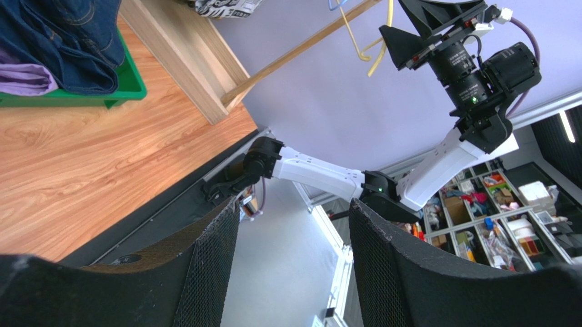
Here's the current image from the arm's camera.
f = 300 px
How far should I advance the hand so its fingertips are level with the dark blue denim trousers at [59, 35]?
307 millimetres
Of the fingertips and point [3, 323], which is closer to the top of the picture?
the fingertips
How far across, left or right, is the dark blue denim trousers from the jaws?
left by 322 millimetres
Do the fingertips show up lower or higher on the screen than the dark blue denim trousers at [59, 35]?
lower
